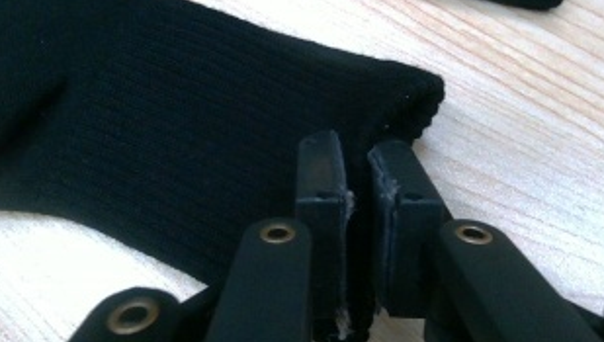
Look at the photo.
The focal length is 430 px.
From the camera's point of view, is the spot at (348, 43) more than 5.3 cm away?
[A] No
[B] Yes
[B] Yes
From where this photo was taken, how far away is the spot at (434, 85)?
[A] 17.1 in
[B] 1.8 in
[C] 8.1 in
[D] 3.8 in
[D] 3.8 in
